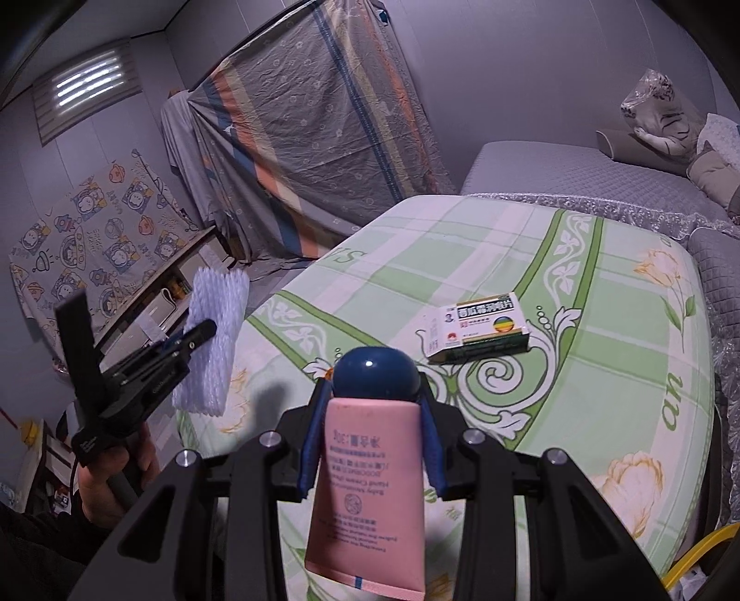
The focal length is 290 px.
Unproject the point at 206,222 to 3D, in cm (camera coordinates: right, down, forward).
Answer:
(-152.3, -86.2, 224.0)

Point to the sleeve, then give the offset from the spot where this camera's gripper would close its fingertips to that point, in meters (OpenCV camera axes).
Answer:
[211,342], offset (-0.149, -0.011, 0.106)

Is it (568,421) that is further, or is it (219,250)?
(219,250)

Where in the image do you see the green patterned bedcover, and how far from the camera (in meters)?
[416,258], 0.472 meters

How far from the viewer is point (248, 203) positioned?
1916mm

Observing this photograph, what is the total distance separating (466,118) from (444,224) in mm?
1453

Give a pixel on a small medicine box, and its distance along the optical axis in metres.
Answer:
[478,331], 0.290 metres

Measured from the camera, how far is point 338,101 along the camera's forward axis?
115.9 centimetres

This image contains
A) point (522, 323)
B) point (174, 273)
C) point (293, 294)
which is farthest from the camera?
point (174, 273)

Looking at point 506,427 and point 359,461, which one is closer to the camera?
point 359,461

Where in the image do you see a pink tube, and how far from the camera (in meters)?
(370, 490), 0.078 meters

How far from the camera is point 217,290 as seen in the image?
10.33 inches

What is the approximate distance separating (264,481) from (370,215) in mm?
1658

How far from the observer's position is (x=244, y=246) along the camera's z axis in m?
2.22

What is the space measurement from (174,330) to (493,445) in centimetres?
253.9

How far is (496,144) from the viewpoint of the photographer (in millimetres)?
1381

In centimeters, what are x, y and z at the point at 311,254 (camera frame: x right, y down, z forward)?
(-41.6, -42.4, 195.4)

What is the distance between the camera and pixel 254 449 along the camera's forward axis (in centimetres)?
7.1

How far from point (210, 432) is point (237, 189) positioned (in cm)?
205.3

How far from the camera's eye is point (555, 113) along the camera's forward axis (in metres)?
1.10

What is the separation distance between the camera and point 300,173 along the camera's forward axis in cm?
156.6
